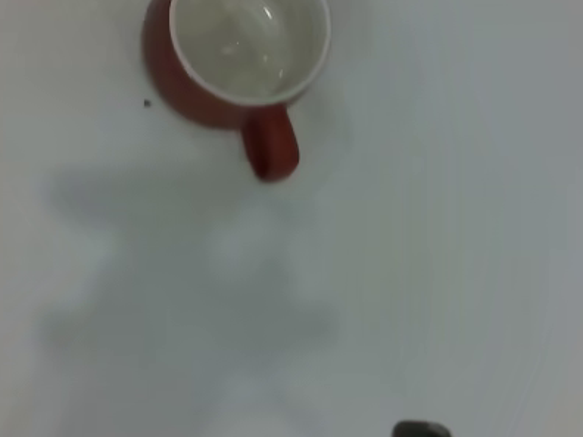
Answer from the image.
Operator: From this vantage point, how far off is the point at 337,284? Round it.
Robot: 52 centimetres
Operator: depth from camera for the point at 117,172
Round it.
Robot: 49 centimetres
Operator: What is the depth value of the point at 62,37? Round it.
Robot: 48 centimetres
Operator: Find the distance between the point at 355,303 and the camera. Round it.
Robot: 52 centimetres
